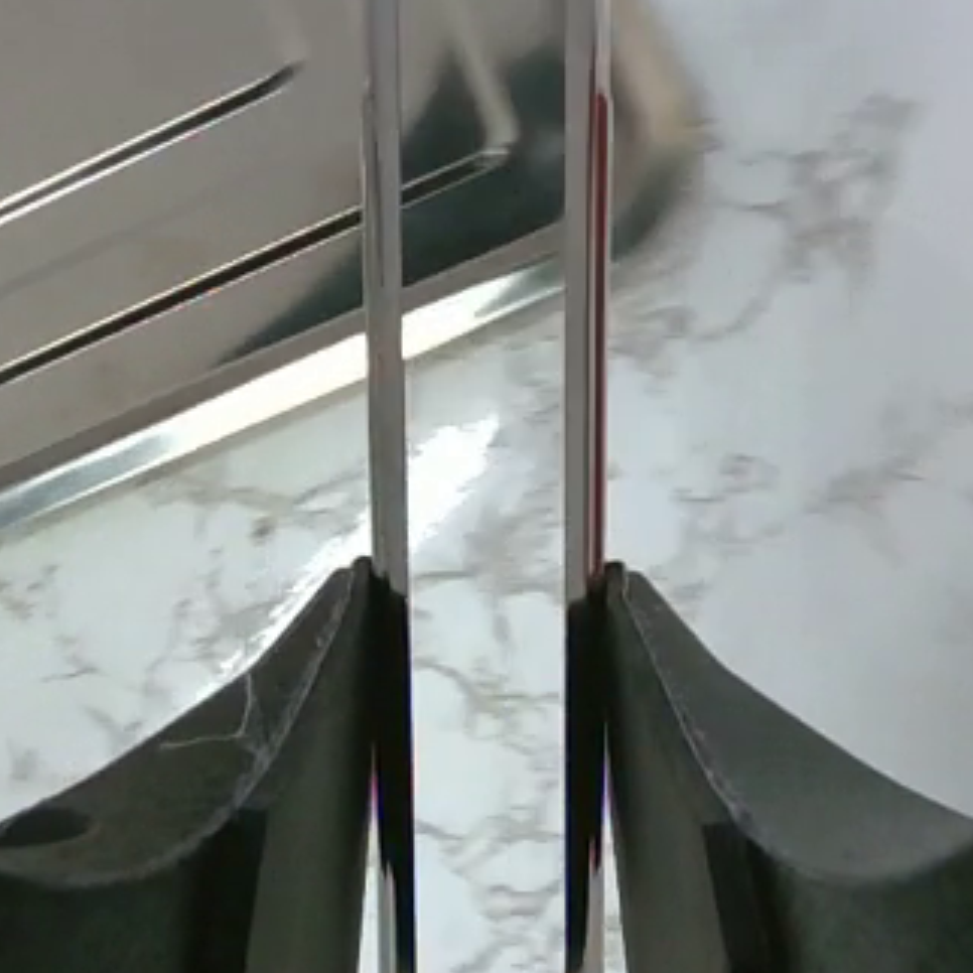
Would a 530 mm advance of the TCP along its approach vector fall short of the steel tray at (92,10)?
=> nope
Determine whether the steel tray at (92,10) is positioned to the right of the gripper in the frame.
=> nope
